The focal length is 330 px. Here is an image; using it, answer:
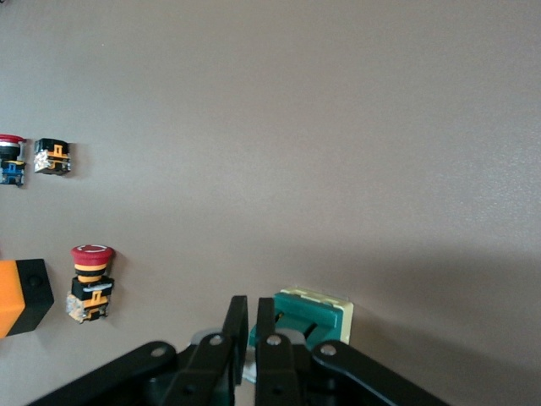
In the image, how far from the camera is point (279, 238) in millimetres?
235

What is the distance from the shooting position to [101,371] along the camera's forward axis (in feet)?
0.328

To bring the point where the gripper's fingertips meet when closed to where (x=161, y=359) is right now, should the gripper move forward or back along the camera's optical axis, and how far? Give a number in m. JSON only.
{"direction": "back", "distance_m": 0.057}

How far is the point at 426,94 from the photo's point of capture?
18.6 cm

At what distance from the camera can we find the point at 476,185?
169 mm

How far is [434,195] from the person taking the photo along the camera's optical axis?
18.0cm

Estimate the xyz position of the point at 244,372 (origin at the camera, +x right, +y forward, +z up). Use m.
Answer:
(-0.012, 0.145, -0.075)

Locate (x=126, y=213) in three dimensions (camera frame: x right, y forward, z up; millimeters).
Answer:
(-155, 345, -10)

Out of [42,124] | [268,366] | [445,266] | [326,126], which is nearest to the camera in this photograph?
[268,366]

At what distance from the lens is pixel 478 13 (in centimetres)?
17.5

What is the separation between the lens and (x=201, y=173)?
285 millimetres

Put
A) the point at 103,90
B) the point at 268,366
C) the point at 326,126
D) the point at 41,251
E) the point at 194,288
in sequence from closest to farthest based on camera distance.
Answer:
the point at 268,366
the point at 326,126
the point at 194,288
the point at 103,90
the point at 41,251

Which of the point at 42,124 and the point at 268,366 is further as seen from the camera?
the point at 42,124

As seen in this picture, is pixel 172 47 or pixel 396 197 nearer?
pixel 396 197

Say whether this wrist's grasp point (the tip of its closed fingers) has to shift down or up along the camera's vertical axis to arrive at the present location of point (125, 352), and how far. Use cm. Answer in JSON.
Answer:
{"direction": "down", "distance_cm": 9.0}

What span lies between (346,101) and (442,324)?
14.4cm

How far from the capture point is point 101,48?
0.404m

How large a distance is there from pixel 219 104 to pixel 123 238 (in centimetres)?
17.8

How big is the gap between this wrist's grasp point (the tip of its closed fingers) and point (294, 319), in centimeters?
3.6

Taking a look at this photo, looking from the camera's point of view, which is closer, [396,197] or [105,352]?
[396,197]

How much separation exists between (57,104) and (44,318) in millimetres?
298

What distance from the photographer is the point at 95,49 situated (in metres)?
0.413

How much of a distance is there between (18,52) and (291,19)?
58.4 cm

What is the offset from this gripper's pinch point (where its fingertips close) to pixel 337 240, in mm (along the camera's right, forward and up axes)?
(52, 46, 37)

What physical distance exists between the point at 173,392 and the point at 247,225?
0.558 ft

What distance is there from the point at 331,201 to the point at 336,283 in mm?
53

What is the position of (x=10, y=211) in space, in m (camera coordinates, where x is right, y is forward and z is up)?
(-0.433, 0.536, -0.011)
